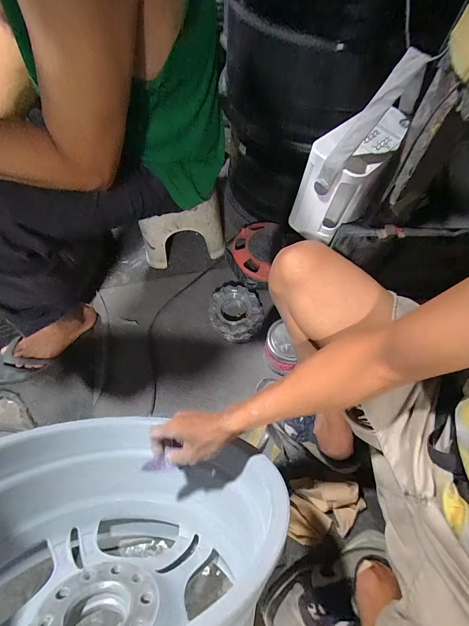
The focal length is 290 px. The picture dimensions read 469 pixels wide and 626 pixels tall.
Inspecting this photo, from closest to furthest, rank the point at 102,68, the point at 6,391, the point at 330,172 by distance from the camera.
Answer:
the point at 102,68, the point at 330,172, the point at 6,391

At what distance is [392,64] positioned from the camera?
0.501m

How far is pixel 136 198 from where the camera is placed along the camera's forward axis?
53.4 centimetres

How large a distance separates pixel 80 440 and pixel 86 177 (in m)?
0.445

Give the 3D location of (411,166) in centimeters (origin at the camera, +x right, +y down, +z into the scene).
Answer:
(25.2, -20.9, 40.8)

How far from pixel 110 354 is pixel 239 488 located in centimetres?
46.3

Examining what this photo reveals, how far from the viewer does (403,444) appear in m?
0.390

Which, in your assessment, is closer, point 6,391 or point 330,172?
point 330,172

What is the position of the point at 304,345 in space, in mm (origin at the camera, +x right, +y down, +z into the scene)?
(112, 52, 458)

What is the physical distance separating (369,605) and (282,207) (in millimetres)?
854

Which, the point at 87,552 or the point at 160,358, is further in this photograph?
the point at 160,358

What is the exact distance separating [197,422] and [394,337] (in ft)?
0.962

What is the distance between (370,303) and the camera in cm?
39.3

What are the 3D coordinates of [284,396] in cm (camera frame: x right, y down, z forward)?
(6.7, 11.2, 38.4)

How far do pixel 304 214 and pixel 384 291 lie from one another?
0.656ft

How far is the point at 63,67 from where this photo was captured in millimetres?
295

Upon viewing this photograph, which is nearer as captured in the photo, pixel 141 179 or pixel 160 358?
pixel 141 179

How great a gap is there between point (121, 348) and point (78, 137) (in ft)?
1.684

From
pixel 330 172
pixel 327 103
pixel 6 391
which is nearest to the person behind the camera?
pixel 330 172

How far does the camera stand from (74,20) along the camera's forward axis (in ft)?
0.887

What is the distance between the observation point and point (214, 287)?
0.805 metres

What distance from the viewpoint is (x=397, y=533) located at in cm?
39.8

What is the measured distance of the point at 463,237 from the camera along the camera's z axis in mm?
472
